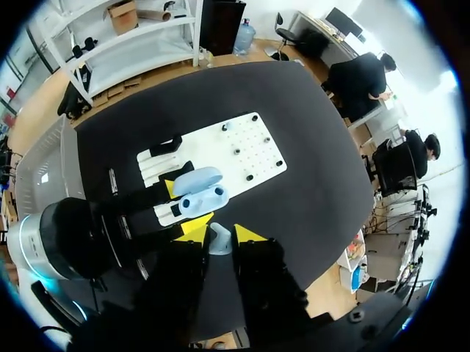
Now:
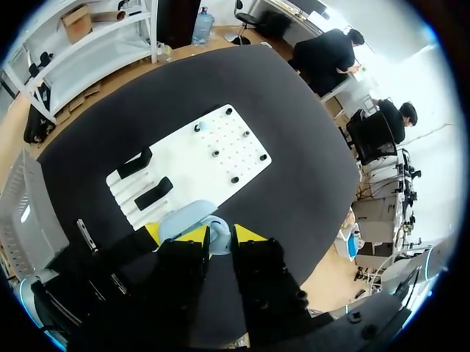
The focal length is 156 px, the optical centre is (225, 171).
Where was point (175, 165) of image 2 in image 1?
[200, 155]
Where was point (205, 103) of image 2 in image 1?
[235, 108]
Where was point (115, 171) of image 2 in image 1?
[146, 151]
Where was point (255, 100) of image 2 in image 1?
[281, 112]
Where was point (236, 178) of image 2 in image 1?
[251, 176]
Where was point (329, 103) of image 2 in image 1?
[359, 130]
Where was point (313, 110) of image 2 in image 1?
[336, 130]
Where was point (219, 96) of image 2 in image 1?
[248, 103]
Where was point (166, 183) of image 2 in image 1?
[189, 166]
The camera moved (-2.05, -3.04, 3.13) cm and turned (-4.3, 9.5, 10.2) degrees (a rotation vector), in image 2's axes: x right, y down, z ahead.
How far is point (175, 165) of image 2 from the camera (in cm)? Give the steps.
Match in image 1: (200, 155)
Lens distortion: small
Without the rotation = (200, 155) rotated by (4.3, -9.5, -10.2) degrees = (169, 149)
Parallax in y = 149 − 165 = -16 px
Pixels from centre = 149 − 171 = -22 px
Depth = (focal length × move down − pixels from centre × move ahead) ÷ parallax = (156 × (-3.04) − (-22) × 3.13) ÷ (-16) = (-474.24 − (-68.86)) ÷ (-16) = -405.38 ÷ (-16) = 25.3 cm
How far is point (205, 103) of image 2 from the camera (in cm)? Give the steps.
Match in image 1: (235, 108)
Lens distortion: too large to triangulate
Depth ≈ 31.3 cm
